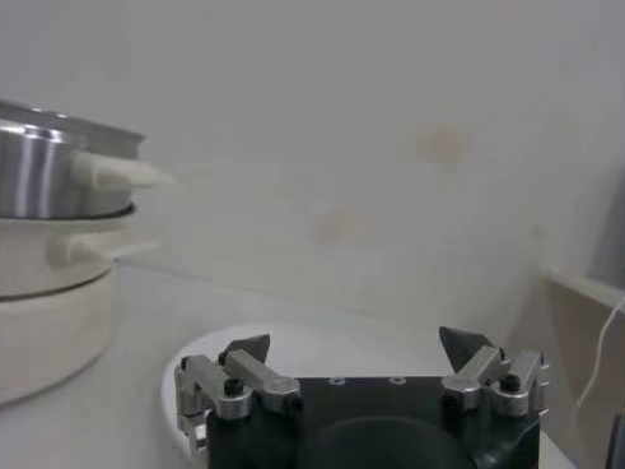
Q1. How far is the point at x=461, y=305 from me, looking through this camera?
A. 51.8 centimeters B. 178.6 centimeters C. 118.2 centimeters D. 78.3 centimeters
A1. D. 78.3 centimeters

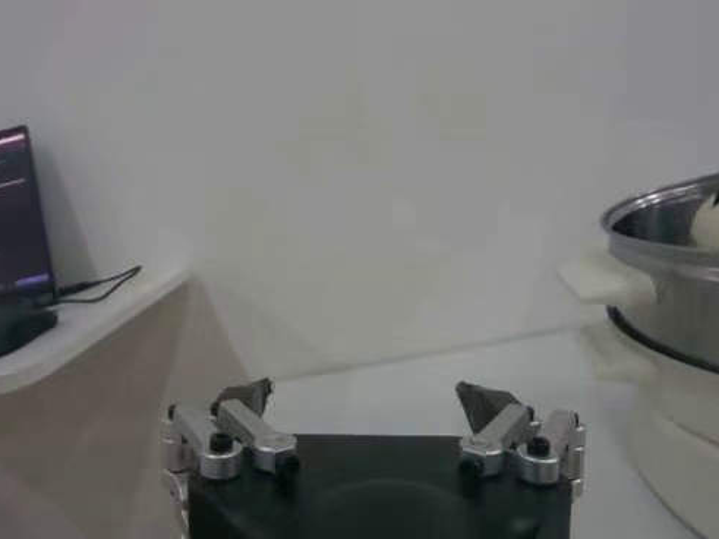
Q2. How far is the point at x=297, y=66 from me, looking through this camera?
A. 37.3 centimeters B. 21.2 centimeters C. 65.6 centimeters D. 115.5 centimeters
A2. C. 65.6 centimeters

